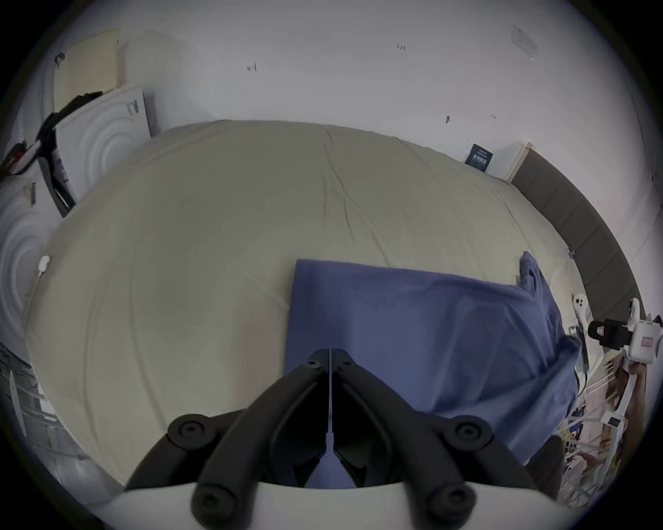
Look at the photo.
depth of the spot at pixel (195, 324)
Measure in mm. About 171 mm from the camera.
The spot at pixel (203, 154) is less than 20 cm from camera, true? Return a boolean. false
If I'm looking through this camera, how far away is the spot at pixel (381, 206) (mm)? The depth is 344 mm.
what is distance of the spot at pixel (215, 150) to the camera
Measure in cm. Looks like 41.5 cm.
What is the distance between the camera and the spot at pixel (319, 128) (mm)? Around 638 mm.
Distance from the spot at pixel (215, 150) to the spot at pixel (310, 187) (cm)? Around 33.4 cm.
